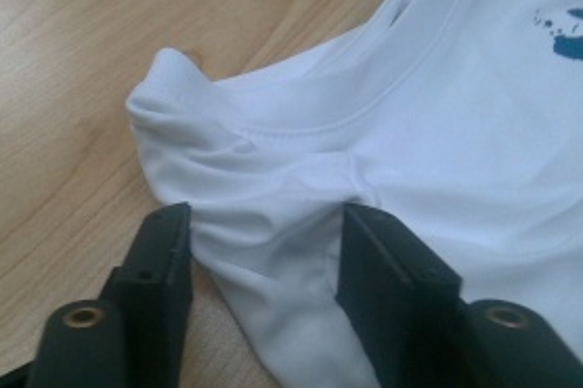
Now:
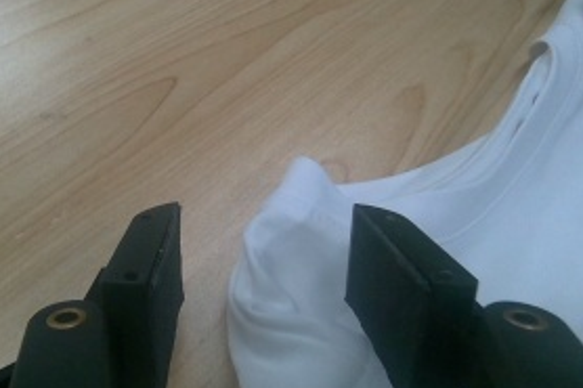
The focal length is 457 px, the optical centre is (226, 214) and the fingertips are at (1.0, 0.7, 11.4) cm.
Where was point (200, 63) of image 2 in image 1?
out of view
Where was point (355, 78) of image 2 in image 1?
out of view
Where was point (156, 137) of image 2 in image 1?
[13, 41]
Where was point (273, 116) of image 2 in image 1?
[134, 16]
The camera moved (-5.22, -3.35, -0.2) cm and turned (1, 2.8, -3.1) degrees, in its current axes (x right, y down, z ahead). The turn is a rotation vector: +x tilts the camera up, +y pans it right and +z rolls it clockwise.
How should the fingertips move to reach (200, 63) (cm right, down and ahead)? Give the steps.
Match in image 1: out of view, so can't triangulate
Depth ≈ 16.8 cm
Right of the camera = (x - centre x) * depth / focal length = (200 - 226) * 16.8 / 457 = -1.0 cm
Down from the camera = (y - centre y) * depth / focal length = (63 - 214) * 16.8 / 457 = -5.6 cm
From the fingertips = (right, down, depth) - fingertips = (-1.0, -5.6, 16.8) - (1.0, 0.7, 11.4) = (-2.0, -6.3, 5.4) cm
If I closed now, would that point be between the fingertips? no
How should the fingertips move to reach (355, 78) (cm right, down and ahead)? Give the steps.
Match in image 1: out of view, so can't triangulate
Depth ≈ 17.0 cm
Right of the camera = (x - centre x) * depth / focal length = (355 - 226) * 17.0 / 457 = 4.8 cm
Down from the camera = (y - centre y) * depth / focal length = (78 - 214) * 17.0 / 457 = -5.1 cm
From the fingertips = (right, down, depth) - fingertips = (4.8, -5.1, 17.0) - (1.0, 0.7, 11.4) = (3.8, -5.8, 5.6) cm
If I closed now, would that point be between the fingertips? no
